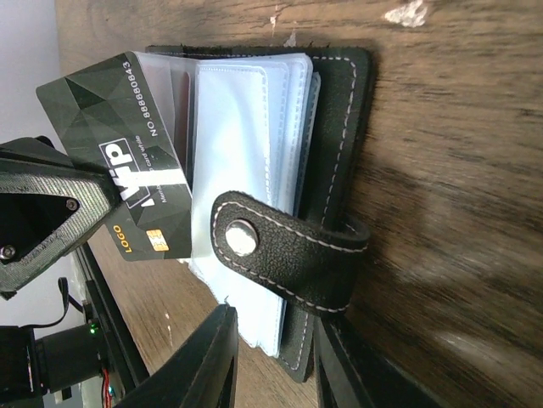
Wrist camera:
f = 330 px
> How far do the arm's fingertips sit from the black card holder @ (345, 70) (inches)?
approx. 2.8 inches
> Is the small metal stud @ (242, 237) within a radius of 2.9 inches around the gripper fingertips? True or false?
true
